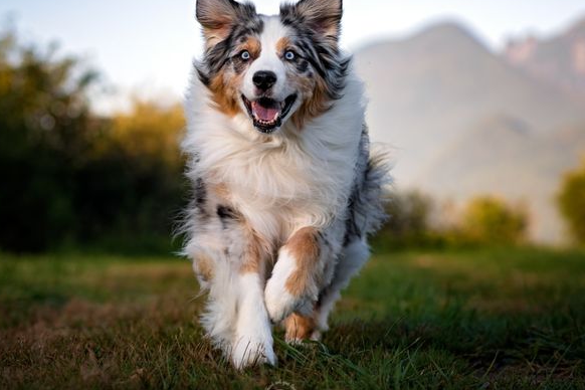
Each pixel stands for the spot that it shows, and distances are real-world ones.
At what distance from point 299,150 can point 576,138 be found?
67664 mm

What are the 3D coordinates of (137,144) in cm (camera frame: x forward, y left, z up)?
(2504, 531, 174)

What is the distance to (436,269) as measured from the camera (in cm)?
1302

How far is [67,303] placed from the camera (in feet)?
24.9

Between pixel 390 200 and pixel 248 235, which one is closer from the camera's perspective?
pixel 248 235

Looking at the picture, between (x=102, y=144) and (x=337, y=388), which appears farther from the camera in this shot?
(x=102, y=144)

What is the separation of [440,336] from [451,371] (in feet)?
3.41

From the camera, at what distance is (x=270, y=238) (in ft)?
14.4

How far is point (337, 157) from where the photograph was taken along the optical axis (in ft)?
14.8

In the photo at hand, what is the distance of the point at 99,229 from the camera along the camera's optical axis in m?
20.6

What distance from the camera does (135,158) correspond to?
76.0 feet

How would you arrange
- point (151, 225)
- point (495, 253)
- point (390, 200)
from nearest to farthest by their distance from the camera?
1. point (390, 200)
2. point (495, 253)
3. point (151, 225)

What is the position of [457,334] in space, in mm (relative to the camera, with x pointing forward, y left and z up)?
(4871, -1084, -912)

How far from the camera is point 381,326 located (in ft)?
16.8

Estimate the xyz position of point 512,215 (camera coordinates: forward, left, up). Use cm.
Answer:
(2751, -815, -76)

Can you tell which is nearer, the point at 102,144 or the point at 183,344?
the point at 183,344

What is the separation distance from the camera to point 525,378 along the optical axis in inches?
150

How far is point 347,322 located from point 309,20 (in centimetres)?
217

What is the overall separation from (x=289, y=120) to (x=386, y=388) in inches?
71.4

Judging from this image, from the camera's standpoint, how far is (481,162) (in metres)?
77.8

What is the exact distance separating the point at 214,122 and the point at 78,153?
19.0 m

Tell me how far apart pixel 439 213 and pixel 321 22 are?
19.7 m

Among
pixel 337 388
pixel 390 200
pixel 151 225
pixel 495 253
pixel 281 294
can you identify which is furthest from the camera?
pixel 151 225
